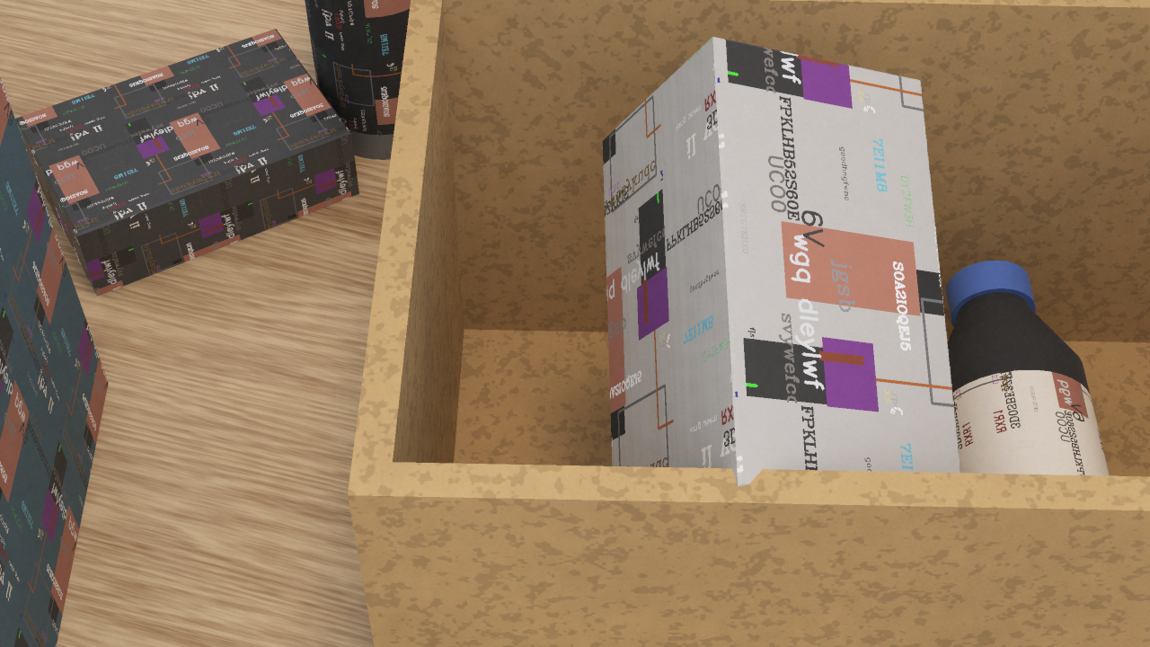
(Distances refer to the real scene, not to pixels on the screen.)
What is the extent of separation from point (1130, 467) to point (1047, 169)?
0.121m

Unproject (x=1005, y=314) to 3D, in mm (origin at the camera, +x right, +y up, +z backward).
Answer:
(149, 3, -536)

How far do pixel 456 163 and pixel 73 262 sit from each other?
19.4 centimetres

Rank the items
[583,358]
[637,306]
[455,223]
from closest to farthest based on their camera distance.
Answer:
[637,306] < [455,223] < [583,358]

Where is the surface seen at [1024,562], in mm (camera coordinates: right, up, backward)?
(113, -60, -389)

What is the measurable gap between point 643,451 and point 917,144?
114 millimetres

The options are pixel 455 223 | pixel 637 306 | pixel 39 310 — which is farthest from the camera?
pixel 455 223

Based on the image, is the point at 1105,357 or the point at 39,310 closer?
the point at 39,310

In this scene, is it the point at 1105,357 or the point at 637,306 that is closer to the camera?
the point at 637,306

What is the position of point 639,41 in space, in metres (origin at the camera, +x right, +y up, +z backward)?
(0.021, 0.092, -0.506)

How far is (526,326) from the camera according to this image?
61.8cm

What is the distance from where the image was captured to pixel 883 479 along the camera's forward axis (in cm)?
37.5

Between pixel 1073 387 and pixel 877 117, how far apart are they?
14.3cm

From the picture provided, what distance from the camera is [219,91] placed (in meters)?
0.658

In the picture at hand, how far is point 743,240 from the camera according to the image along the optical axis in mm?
395

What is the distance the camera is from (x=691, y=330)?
0.404m

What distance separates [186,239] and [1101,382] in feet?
1.218

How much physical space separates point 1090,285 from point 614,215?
23.2 cm

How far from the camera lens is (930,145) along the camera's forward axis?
21.24 inches

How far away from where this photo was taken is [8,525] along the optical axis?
483mm

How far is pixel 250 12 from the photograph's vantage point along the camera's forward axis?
75.0 centimetres

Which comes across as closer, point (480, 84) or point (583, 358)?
point (480, 84)

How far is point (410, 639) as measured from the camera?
0.424m
